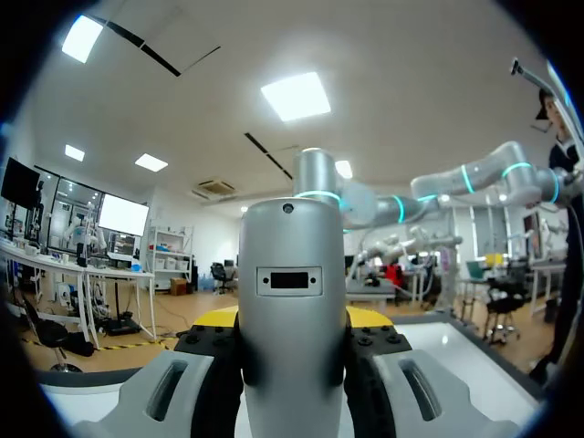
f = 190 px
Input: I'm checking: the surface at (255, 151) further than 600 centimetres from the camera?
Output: No.
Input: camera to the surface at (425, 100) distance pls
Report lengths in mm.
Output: Approximately 1481 millimetres.
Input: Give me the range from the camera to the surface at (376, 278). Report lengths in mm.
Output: Approximately 1929 millimetres.
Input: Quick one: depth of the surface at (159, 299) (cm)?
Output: Approximately 289.1 centimetres.
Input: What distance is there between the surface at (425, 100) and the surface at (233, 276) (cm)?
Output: Approximately 556.4 centimetres.
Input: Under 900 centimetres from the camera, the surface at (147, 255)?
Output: Yes.
